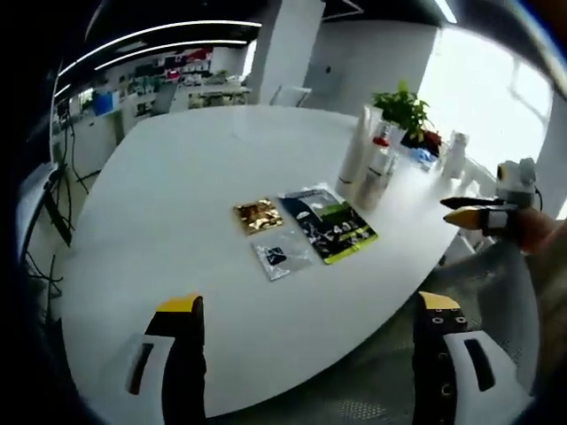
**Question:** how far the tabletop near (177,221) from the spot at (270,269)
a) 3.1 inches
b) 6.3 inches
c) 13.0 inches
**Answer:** b

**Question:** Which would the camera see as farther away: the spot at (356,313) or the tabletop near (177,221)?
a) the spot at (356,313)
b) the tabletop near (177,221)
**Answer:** b

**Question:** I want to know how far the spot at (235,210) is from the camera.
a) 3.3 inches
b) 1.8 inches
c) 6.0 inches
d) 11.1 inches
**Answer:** d

